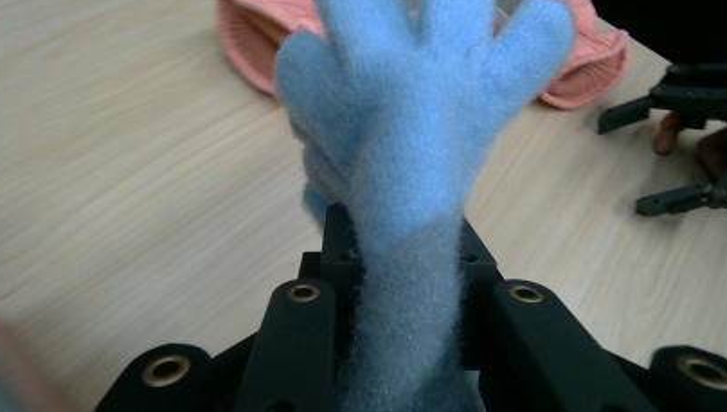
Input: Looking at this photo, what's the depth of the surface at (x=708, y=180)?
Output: That's 0.351m.
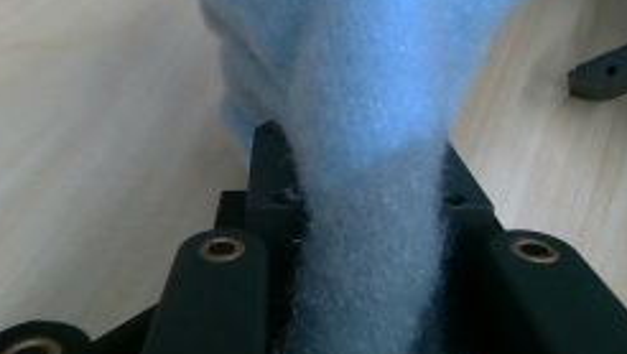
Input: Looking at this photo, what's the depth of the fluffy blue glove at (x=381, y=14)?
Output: That's 0.081m.
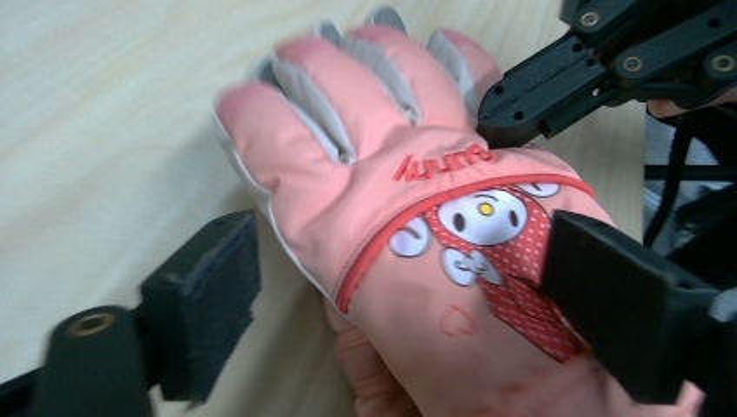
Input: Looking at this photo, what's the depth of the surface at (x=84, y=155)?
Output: That's 0.147m.
